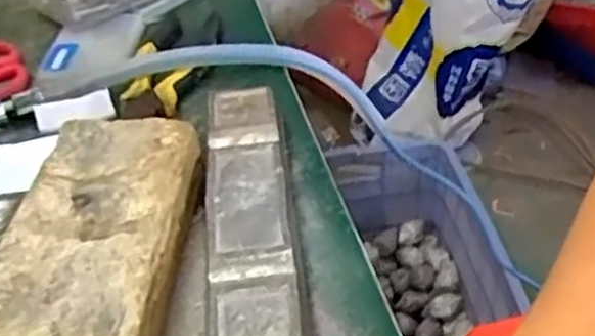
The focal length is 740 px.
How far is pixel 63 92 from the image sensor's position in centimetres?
60.7

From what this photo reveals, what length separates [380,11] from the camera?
5.454ft

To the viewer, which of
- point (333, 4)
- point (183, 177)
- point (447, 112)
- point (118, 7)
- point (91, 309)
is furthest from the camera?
point (333, 4)

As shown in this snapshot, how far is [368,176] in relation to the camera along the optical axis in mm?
1288

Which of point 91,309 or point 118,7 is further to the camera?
point 118,7

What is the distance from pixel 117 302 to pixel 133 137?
0.414 ft

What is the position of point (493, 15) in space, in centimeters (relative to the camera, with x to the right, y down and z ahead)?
(35.9, -28.0, 131.3)

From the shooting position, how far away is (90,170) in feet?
1.63

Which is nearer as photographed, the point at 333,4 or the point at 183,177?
the point at 183,177

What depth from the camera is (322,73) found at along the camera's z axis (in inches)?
26.34

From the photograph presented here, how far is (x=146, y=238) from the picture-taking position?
0.45 metres

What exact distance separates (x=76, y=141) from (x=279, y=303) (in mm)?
191

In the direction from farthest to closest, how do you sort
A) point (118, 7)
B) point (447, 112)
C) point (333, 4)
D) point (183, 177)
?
point (333, 4) > point (447, 112) > point (118, 7) > point (183, 177)

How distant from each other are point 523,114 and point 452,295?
591 millimetres

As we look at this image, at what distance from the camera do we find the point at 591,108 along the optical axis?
5.287 feet

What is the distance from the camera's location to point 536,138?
1.59 metres

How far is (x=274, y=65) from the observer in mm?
644

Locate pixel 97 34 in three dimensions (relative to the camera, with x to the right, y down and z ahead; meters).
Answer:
(-0.163, -0.114, 0.673)

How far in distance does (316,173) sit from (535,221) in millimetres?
1017

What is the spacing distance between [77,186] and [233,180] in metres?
0.09

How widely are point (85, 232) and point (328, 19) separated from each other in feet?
4.00

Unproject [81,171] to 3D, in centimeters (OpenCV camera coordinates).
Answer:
(-12.8, 0.1, 49.2)
